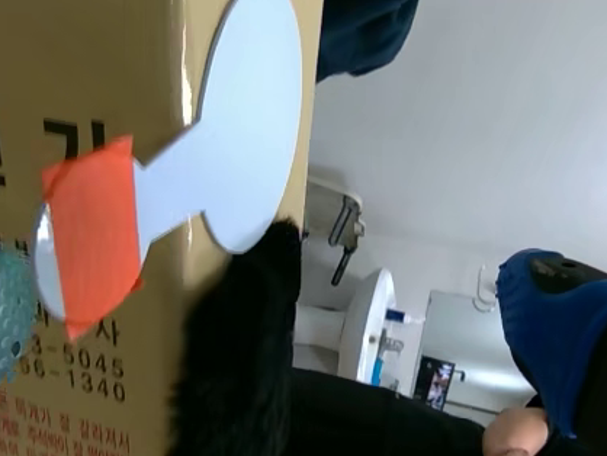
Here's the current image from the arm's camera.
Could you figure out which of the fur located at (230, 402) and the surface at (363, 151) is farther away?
The surface at (363, 151)
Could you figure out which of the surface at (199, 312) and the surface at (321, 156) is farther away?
The surface at (321, 156)
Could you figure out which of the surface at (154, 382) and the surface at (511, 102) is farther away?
The surface at (511, 102)
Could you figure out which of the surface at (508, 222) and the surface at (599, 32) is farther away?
The surface at (508, 222)
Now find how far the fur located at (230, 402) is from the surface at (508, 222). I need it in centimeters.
226 centimeters
